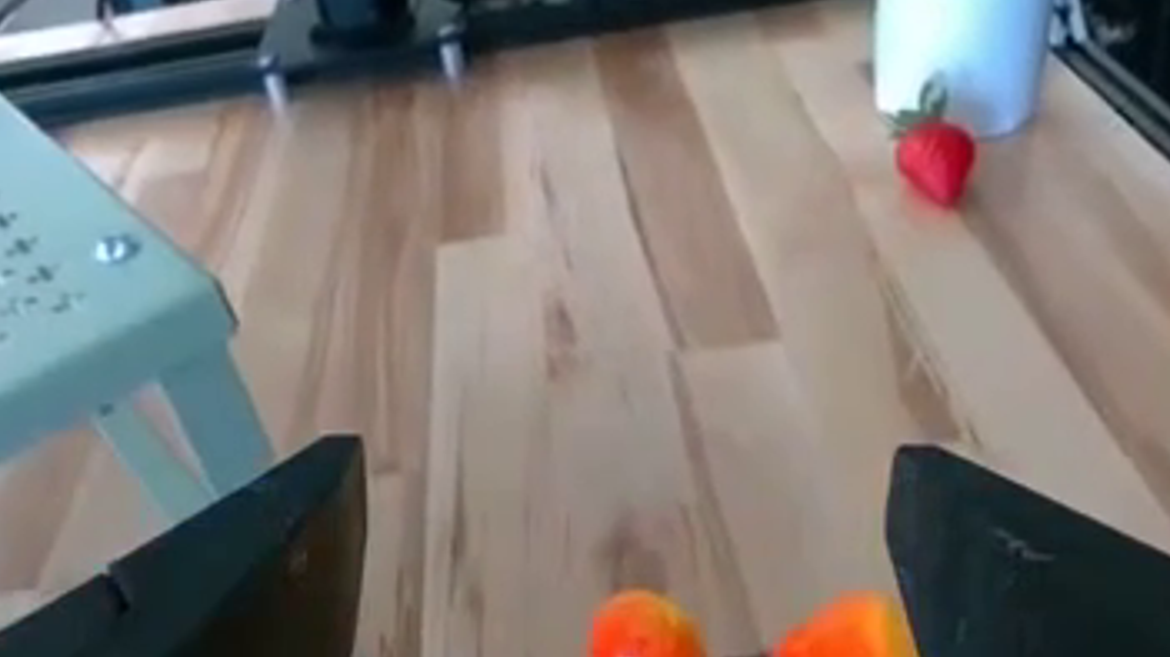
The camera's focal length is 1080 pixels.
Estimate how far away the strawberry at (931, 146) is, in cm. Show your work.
Real size: about 4.4 cm
Edge pixels: (909, 111), (962, 196)
Size in pixels = sqrt((962 - 909)^2 + (196 - 111)^2) = 100 px
Depth = focal length * real size / size in pixels = 1080 * 4.4 / 100 = 47.5 cm
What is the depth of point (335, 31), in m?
0.649
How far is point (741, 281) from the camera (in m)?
0.431
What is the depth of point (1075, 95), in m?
0.508
